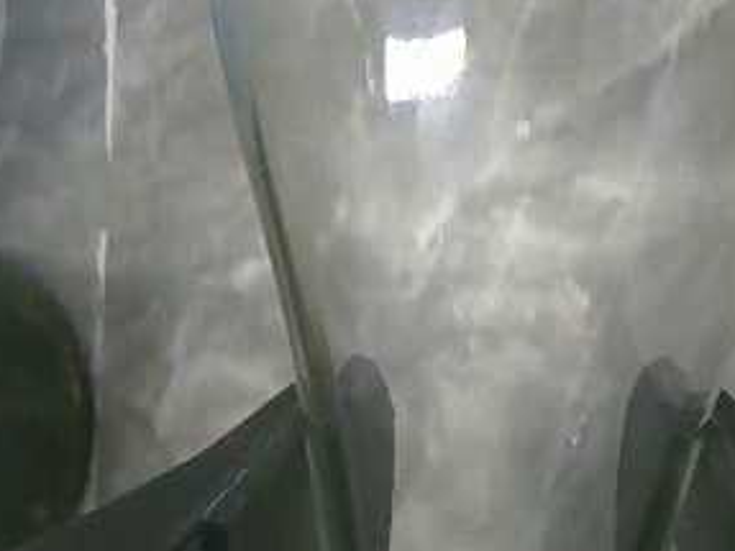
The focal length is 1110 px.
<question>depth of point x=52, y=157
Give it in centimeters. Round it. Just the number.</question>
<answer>23</answer>
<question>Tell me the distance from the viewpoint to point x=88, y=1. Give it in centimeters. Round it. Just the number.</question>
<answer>23</answer>
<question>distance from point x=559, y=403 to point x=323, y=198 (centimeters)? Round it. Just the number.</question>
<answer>5</answer>
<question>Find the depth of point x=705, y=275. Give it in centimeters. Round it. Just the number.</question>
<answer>17</answer>
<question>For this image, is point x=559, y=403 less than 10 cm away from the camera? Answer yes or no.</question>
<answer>No</answer>
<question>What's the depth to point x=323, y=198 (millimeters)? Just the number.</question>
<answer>194</answer>
